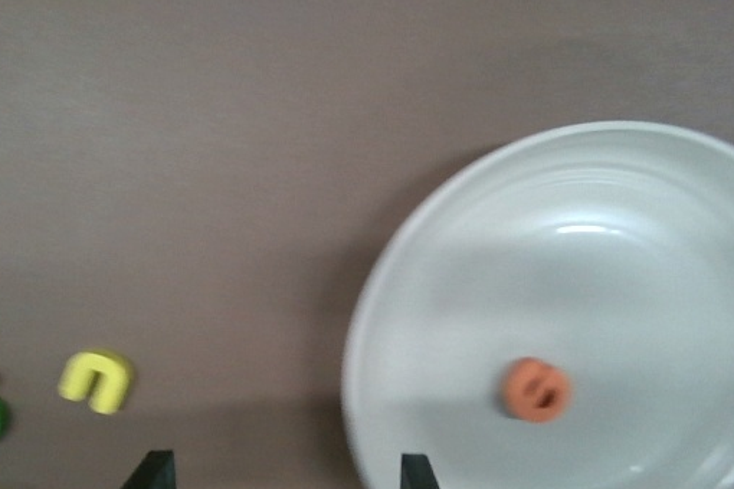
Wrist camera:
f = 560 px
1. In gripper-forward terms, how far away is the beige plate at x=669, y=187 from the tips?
Roughly 6.5 centimeters.
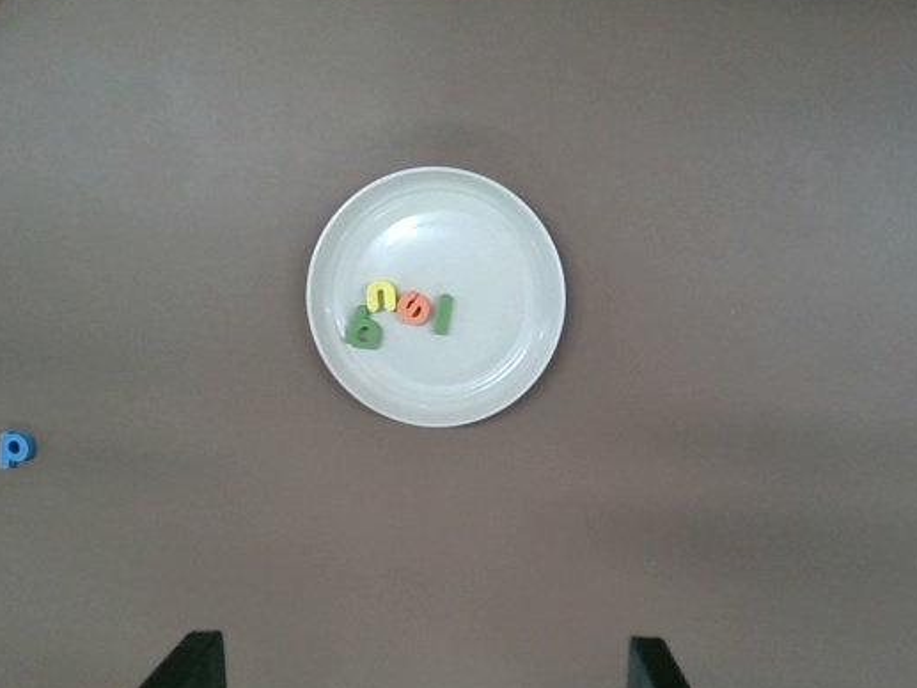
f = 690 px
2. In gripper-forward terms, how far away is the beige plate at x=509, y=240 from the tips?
Roughly 38.7 centimeters.
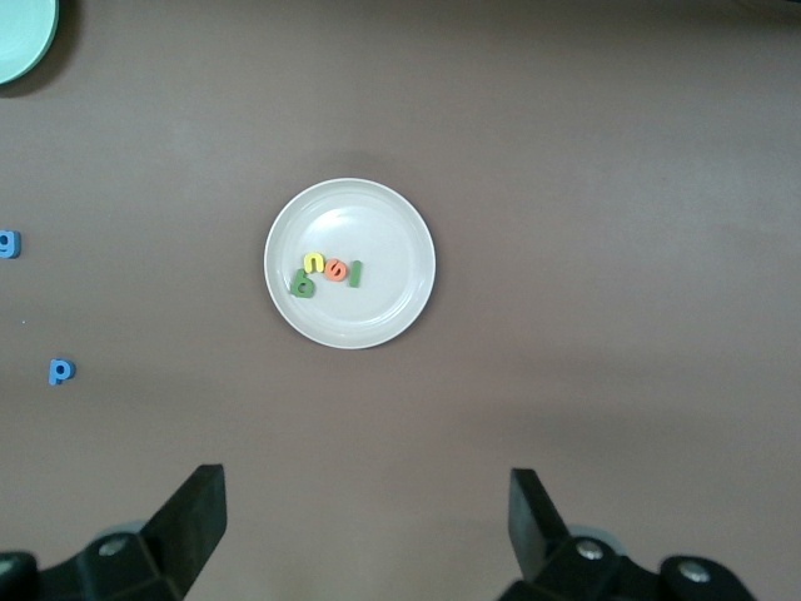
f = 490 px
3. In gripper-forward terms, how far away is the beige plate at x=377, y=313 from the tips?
Roughly 43.0 centimeters.
